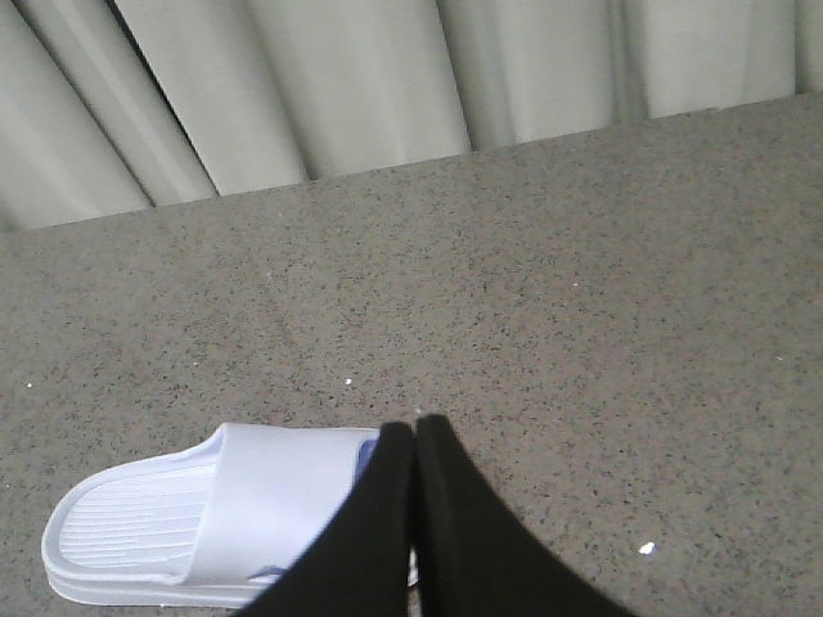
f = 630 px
Align with the slipper near (221, 491): left or right? -> left
Along the approach axis only, how far from the fingertips to the slipper near (221, 491)? -> 17.2 centimetres
